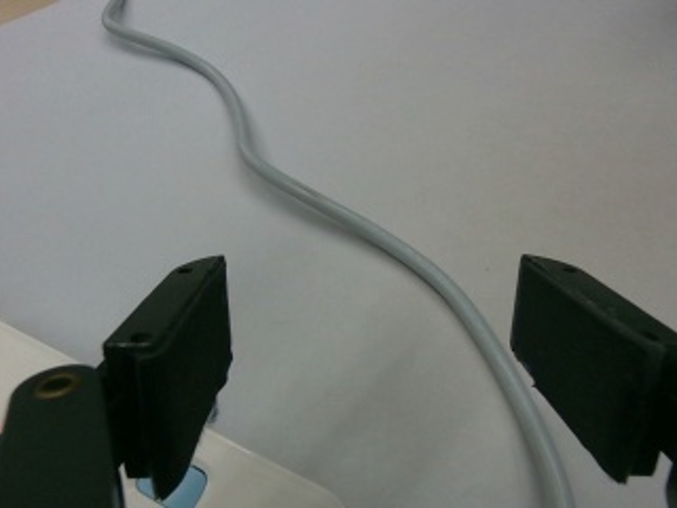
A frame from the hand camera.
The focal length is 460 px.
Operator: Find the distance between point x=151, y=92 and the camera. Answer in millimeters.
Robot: 269
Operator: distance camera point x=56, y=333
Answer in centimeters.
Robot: 18.1
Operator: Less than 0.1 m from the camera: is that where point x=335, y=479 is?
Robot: no
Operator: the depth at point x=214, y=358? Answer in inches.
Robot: 3.4
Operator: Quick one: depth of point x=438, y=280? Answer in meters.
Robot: 0.188
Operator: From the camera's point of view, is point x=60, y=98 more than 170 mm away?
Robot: yes
